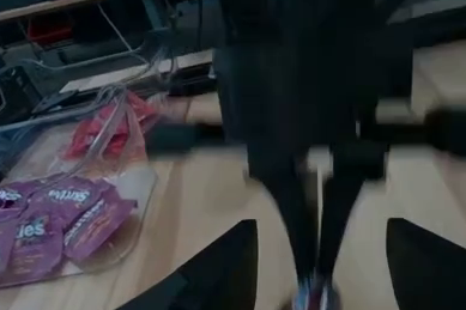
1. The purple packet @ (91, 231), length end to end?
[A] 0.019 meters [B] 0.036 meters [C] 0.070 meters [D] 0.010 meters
[C] 0.070 meters
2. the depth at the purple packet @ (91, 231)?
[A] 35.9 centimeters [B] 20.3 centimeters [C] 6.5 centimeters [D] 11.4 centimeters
[A] 35.9 centimeters
